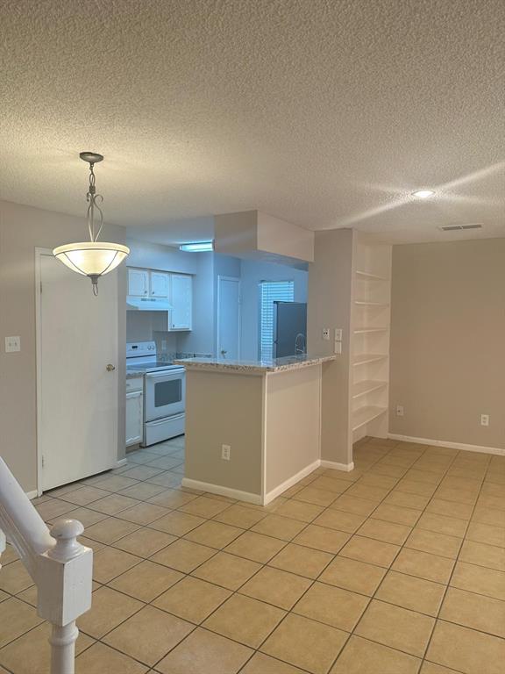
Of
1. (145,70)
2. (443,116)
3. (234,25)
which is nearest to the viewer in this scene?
(234,25)

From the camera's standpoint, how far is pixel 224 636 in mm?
2184

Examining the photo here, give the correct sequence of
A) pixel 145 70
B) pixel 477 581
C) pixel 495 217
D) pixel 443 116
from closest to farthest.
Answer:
pixel 145 70 → pixel 443 116 → pixel 477 581 → pixel 495 217

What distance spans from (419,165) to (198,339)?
4.30m

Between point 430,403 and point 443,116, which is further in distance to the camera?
point 430,403

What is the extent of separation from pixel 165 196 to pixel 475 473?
3719 mm

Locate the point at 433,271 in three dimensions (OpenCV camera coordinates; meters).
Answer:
(2.04, -0.74, 5.39)

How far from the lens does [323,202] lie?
11.3ft

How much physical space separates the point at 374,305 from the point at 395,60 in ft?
14.0

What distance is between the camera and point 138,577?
2670 mm

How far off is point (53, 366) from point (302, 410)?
2147 mm

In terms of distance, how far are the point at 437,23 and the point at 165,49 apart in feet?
2.66

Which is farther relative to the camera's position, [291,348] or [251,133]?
[291,348]

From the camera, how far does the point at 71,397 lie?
409cm

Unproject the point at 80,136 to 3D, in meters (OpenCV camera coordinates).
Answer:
(-0.80, -0.93, 2.23)

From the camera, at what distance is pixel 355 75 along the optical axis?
1.66m

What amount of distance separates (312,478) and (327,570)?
5.05 ft

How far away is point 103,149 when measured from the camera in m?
2.41

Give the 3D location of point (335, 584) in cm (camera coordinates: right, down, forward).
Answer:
(46, 136, 263)

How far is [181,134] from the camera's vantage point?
221 cm

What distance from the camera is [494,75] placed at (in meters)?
1.65

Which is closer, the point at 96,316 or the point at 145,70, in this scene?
the point at 145,70

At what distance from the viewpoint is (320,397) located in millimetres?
4625
